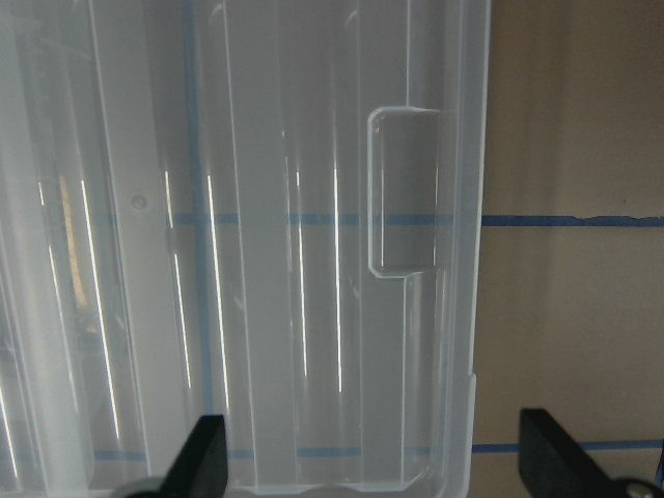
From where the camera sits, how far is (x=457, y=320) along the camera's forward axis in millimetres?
267

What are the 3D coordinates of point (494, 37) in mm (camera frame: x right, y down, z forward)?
(135, -178, 407)

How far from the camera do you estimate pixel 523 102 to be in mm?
420

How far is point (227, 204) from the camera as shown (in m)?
0.430

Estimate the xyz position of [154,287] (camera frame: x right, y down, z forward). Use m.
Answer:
(-0.165, 0.036, 0.441)

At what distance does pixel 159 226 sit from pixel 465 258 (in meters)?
0.280

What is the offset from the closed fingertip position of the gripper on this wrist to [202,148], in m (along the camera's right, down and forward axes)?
(-0.125, -0.144, 0.256)

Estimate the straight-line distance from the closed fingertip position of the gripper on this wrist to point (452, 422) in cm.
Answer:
15.1

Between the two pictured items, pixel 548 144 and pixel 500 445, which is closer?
pixel 548 144

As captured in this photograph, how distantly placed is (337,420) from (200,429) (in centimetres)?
37.7

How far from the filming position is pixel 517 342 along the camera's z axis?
47.7 centimetres

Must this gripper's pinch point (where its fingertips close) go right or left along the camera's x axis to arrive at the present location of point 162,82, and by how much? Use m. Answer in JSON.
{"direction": "left", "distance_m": 0.154}

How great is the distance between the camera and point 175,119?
40.9 centimetres

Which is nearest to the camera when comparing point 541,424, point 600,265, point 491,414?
point 541,424

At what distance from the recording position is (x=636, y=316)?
0.475m

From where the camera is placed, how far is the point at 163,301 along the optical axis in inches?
17.54

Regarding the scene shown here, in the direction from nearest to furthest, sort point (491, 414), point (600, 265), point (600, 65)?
point (600, 65)
point (600, 265)
point (491, 414)

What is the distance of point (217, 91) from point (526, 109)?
267mm

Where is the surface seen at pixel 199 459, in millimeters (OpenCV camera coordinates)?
(-33, 52, 120)

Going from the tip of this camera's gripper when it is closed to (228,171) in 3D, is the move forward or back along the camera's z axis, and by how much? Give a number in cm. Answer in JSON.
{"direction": "forward", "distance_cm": 26.3}

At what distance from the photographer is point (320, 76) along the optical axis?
40.9 cm

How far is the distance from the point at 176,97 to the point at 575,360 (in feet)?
1.479

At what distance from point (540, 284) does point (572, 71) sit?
0.636 feet

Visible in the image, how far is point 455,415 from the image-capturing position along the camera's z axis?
28.7 centimetres

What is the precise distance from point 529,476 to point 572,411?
41.9 cm

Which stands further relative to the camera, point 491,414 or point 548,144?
point 491,414

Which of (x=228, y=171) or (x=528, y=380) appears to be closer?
(x=228, y=171)
